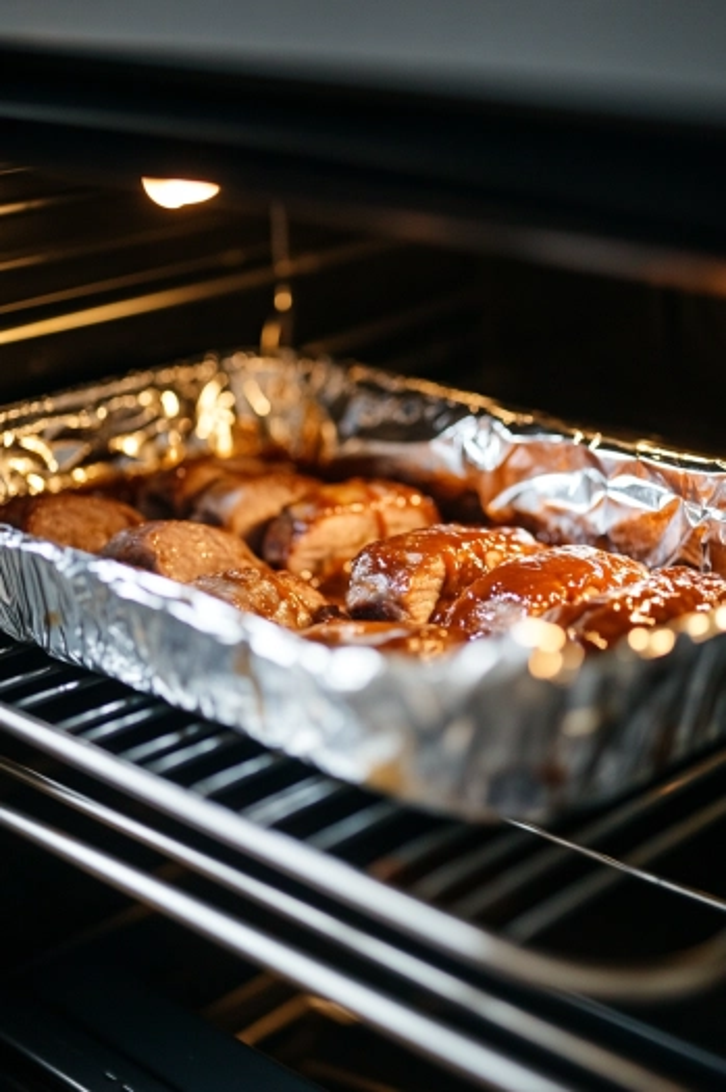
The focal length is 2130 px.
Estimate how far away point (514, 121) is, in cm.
107.7
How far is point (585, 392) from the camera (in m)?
1.865
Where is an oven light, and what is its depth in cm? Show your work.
Pixel: (179, 192)
Opposite edges: (144, 188), (217, 192)
Apparent span = sqrt((217 - 144)**2 + (192 - 188)**2) = 73 px
Physical span ~ 4.8 cm
Depth = focal length * physical span / apparent span = 2130 * 4.8 / 73 = 140.1 cm
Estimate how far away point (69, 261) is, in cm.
161.5
